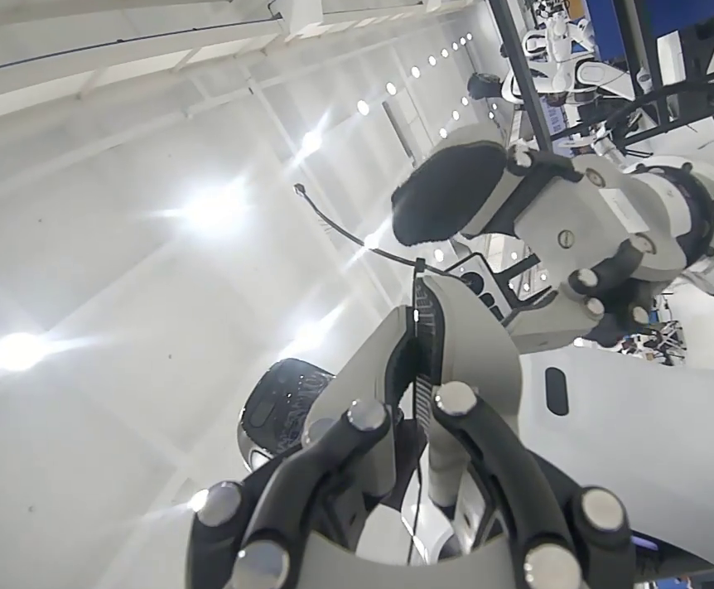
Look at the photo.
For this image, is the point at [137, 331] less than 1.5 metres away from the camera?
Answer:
No
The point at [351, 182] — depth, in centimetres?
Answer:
440.7 centimetres.
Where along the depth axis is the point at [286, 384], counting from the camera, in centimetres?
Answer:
Approximately 58.0 centimetres.
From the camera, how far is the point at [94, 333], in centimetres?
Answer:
260.5 centimetres or so.
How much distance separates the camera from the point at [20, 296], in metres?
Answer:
Somewhere near 2.425 metres.
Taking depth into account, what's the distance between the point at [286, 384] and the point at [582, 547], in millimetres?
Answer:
~546 millimetres
